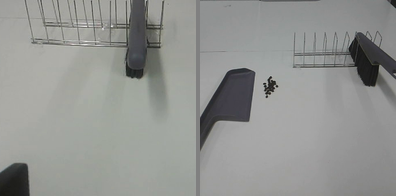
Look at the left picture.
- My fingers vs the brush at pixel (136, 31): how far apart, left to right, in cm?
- Right by 3.8 centimeters.
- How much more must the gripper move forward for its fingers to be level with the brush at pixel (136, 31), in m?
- 0.415 meters.
